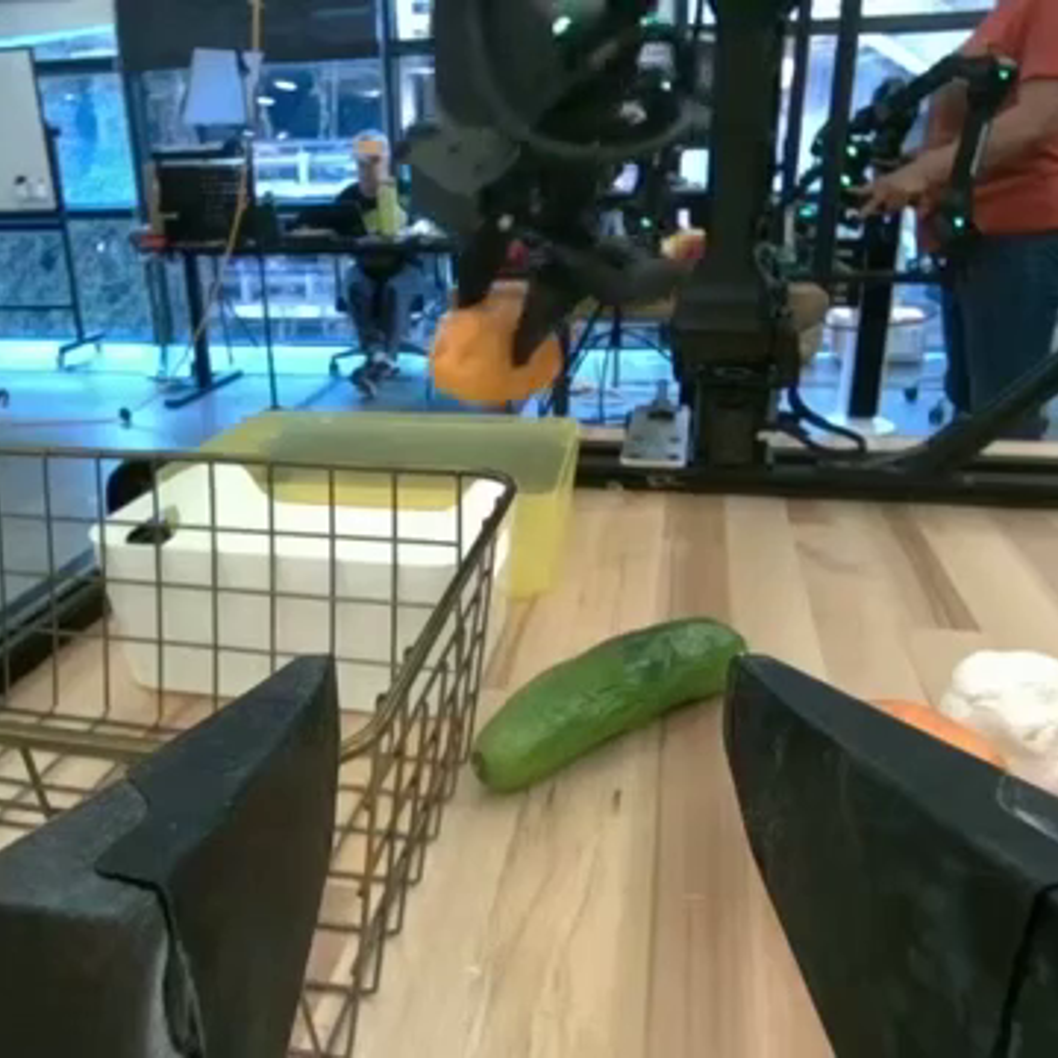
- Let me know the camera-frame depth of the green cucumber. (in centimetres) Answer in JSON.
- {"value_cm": 42.2}
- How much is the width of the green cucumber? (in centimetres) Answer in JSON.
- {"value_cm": 3.8}
